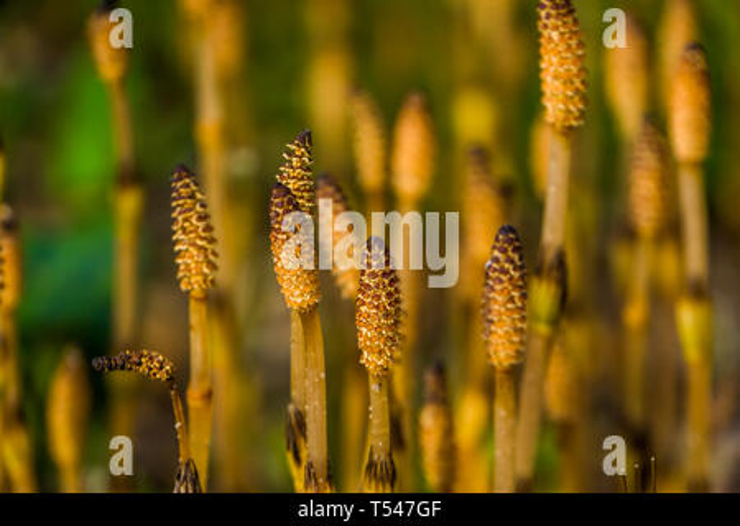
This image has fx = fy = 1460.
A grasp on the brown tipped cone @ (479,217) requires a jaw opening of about 0.009 m.
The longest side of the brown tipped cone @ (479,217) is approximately 0.033 m.
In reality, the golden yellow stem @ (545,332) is 0.005 m wide.
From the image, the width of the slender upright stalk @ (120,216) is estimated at 0.006 m.
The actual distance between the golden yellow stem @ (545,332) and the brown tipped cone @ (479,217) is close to 0.037 m.
